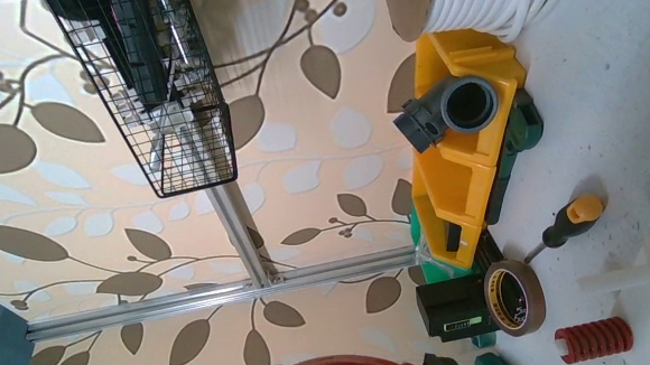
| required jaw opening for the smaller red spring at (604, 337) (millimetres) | 28 |
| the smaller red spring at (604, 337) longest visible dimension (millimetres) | 54 |
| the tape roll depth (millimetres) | 578 |
